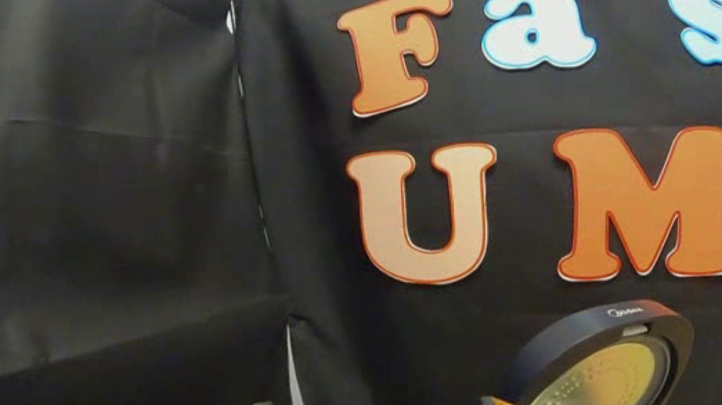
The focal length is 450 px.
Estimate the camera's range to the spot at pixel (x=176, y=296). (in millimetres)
Close to 758 mm.

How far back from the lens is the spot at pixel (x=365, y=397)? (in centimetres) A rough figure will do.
Looks like 105 cm.

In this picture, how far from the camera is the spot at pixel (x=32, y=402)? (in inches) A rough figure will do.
I'd estimate 17 in.

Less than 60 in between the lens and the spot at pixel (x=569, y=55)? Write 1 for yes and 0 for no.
1

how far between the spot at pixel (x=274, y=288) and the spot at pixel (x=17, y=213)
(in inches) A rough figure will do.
My estimate is 26 in.

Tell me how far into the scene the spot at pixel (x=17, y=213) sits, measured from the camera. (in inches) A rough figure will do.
Roughly 20 in from the viewpoint.

